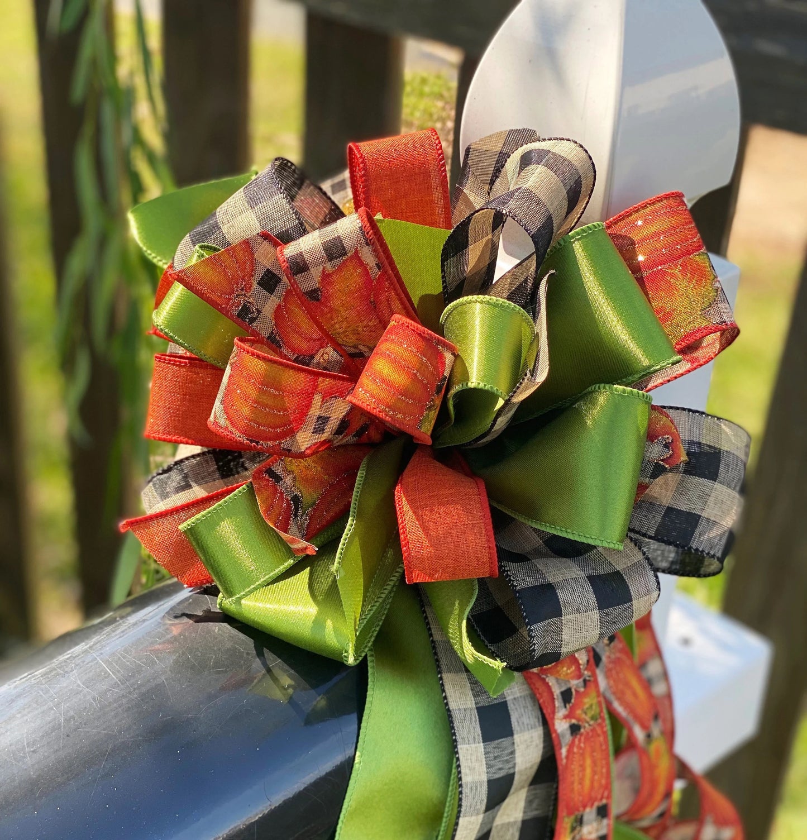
Depth to the large fall bow at (451, 381), please.
=> 57.3 centimetres.
distance the large fall bow at (451, 381) and the point at (391, 678)
=> 12.0 centimetres.
The orange ribbon loop at (443, 523) — depth?
=> 56.1 centimetres.
Checking: how far is the orange ribbon loop at (443, 523) from the point at (621, 582)?
=> 8.3 centimetres.
What's the straight distance from the point at (541, 480) over to the point at (440, 209)?
=> 13.0 centimetres.
What's the distance from my viewpoint to the point at (391, 678)?
=> 58.1 centimetres.
Looking at this photo, what's the depth of the point at (621, 582)?
=> 59.1 centimetres.
Estimate how far from the lens the point at (541, 480) is.
=> 57.9 centimetres.
